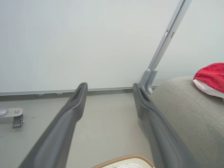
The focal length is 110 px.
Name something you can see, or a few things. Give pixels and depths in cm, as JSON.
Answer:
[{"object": "seat", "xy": [190, 117], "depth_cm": 41.0}]

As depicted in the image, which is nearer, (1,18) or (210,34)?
(1,18)

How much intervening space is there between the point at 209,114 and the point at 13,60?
0.730 m

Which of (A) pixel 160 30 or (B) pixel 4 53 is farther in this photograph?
(A) pixel 160 30

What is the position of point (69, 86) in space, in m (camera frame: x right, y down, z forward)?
(-0.227, 0.016, 0.605)

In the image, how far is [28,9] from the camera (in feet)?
1.123

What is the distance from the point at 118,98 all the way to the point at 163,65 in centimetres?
38.0

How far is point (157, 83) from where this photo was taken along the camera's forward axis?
896mm

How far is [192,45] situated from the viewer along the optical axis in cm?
77.7

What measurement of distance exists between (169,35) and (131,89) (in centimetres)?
44.6

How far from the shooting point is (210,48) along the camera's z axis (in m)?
0.867

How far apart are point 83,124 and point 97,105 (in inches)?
5.92

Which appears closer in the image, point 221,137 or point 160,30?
point 221,137

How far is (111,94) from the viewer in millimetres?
804

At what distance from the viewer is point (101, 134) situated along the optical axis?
549 mm

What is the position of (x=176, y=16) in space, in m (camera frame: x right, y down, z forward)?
(0.346, -0.362, 0.603)

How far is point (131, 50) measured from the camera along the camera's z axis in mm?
617

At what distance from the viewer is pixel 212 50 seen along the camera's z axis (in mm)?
900
